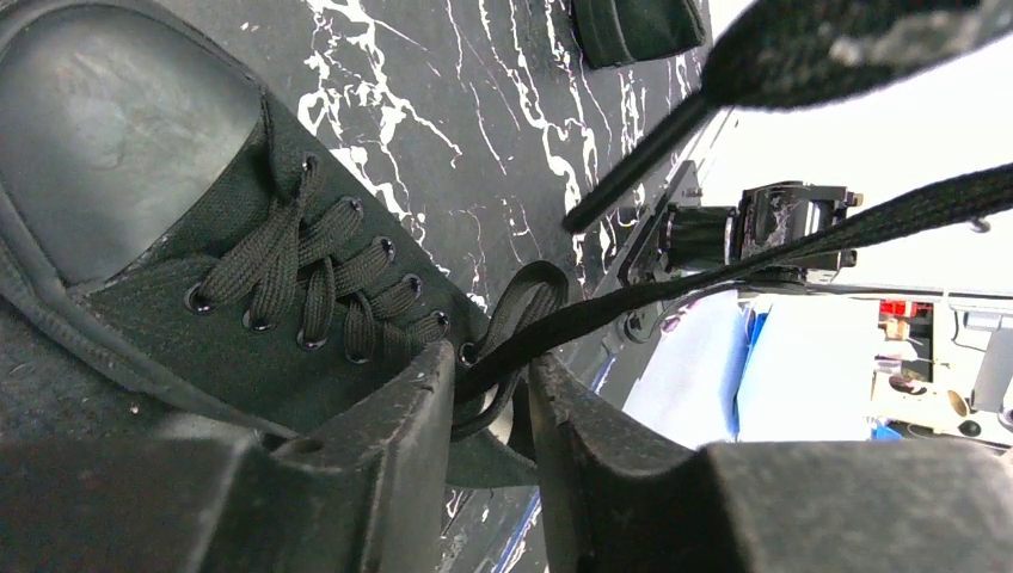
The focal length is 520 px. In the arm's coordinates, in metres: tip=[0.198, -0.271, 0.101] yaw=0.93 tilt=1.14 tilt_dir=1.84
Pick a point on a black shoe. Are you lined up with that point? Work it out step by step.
Black shoe: pixel (209, 262)
Spot straight below the gripper: (488, 352)
Gap right in the picture ≈ -0.056 m
Gap up in the picture ≈ 0.026 m
Picture right, in the arm's axes = (cos(yaw), sin(yaw)) = (cos(0.93), sin(0.93)) = (0.598, 0.802)
Picture up, in the arm's axes = (-sin(yaw), cos(yaw)) = (-0.802, 0.598)
Move = gap right × picture right + gap up × picture up = -0.056 × (0.598, 0.802) + 0.026 × (-0.802, 0.598) = (-0.054, -0.029) m
Target = tip + move = (0.198, -0.271) + (-0.054, -0.029) = (0.144, -0.300) m
Length of the move = √((-0.054)² + (-0.029)²) = 0.061 m
Lined up (within 0.02 m)? 0.061 ≥ 0.02, so no
